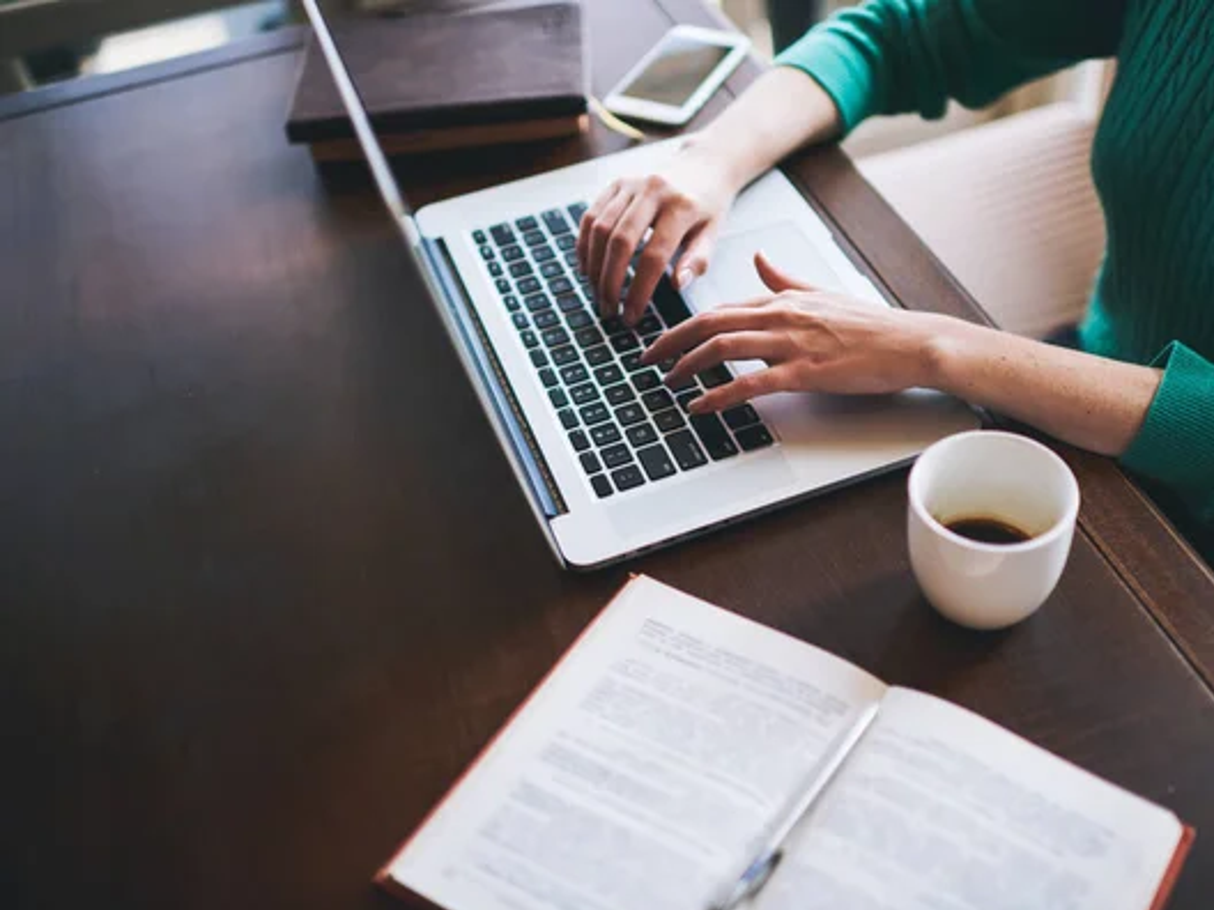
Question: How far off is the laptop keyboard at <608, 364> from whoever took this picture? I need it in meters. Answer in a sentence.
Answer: The distance from the camera to the laptop keyboard at <608, 364> is 1.102 meters.

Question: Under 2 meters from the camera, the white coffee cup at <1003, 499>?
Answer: yes

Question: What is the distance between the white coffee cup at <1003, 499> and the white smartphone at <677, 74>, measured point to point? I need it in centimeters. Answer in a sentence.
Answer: Measured point to point, the white coffee cup at <1003, 499> and the white smartphone at <677, 74> are 52.2 centimeters apart.

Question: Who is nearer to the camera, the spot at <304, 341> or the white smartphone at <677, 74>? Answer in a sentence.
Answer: Comparing the spot at <304, 341> with the white smartphone at <677, 74>, the nearer to the camera is the spot at <304, 341>.

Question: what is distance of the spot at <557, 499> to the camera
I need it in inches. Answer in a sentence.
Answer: Seen from the camera, the spot at <557, 499> lies at a depth of 40.0 inches.

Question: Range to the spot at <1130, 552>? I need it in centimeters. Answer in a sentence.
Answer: The camera sees the spot at <1130, 552> at a depth of 97.4 centimeters.

